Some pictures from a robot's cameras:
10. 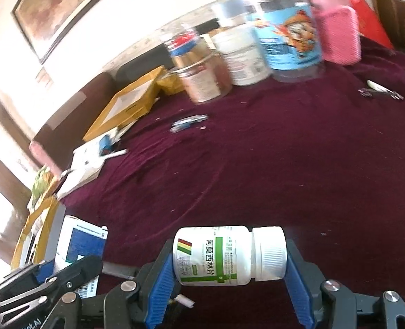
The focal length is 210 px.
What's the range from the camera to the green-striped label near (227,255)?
96 mm.

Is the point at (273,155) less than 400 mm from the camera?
Yes.

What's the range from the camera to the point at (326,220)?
141 mm.

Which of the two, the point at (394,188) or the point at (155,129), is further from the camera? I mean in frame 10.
The point at (155,129).

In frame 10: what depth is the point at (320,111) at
232 mm.

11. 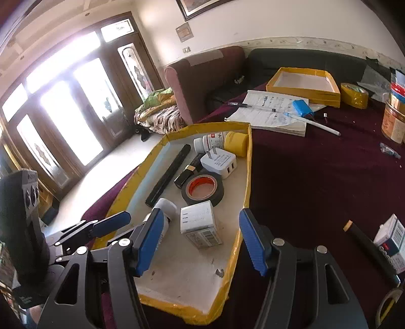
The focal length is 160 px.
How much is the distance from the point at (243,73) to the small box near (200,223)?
1738 mm.

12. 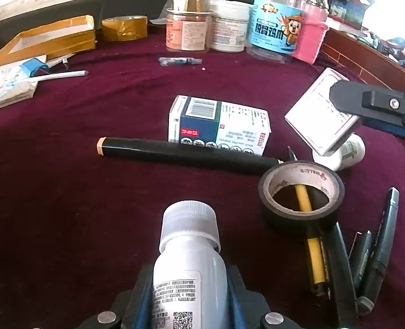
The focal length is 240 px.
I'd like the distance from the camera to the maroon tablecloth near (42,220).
134 mm.

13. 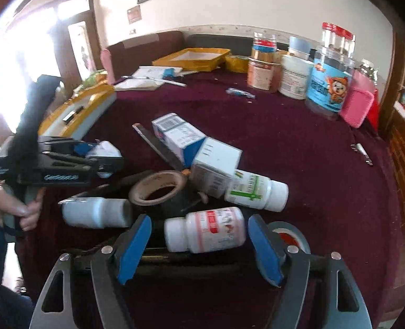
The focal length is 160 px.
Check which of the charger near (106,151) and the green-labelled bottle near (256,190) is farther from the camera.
The charger.

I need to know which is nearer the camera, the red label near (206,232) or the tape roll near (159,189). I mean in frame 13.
The red label.

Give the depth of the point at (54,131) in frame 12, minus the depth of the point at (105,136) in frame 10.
-287 mm.

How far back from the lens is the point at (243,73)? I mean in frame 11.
1406 mm.

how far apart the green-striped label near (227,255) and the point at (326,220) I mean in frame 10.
95 mm.

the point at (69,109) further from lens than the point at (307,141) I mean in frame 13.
Yes.

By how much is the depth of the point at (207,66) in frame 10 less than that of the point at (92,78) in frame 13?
1456 mm.

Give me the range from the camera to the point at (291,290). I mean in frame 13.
42 mm.

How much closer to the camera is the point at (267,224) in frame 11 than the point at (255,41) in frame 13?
124 mm.

